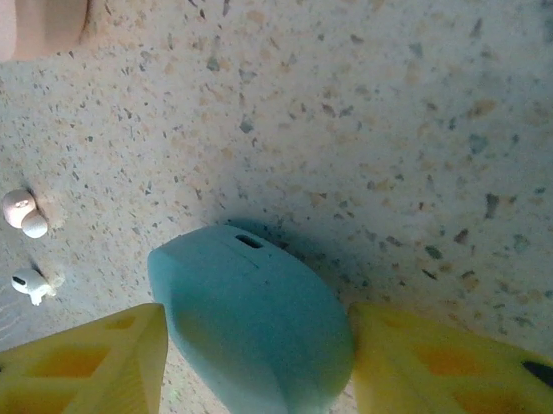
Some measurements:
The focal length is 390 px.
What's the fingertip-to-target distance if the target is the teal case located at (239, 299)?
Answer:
About 1.8 cm
